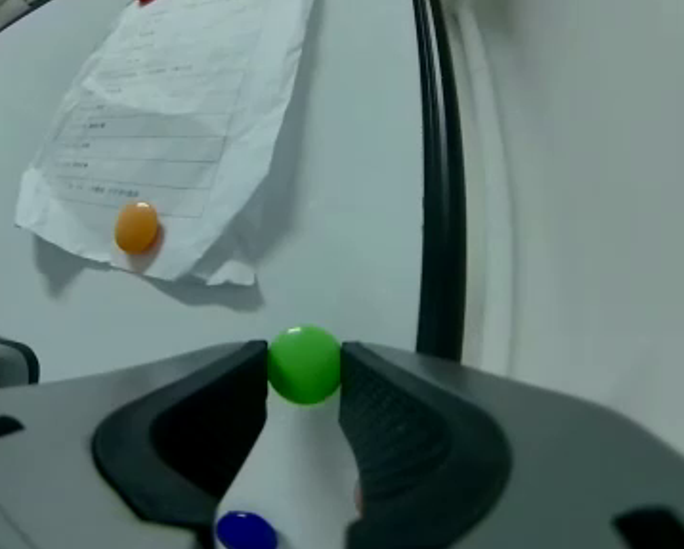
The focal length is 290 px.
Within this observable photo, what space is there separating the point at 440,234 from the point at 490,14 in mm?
1721

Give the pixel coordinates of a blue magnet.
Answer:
(247, 536)

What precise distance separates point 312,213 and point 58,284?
172 millimetres

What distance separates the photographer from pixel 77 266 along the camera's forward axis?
0.137 m

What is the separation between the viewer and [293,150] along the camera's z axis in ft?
0.447

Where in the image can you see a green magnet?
(304, 368)

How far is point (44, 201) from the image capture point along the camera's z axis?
0.136 m

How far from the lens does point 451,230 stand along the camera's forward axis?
129 millimetres

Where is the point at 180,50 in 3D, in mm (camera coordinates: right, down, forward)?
(-115, -158, 146)

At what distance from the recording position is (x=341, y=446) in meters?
0.125

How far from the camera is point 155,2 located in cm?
15.5

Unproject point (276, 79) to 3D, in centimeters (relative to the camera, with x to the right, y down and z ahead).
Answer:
(-3.5, -10.9, 13.5)

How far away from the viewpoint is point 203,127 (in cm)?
13.9

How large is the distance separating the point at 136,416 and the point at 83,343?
0.446ft

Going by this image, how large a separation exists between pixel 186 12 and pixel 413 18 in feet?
0.604

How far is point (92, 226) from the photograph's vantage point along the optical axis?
13.7 centimetres
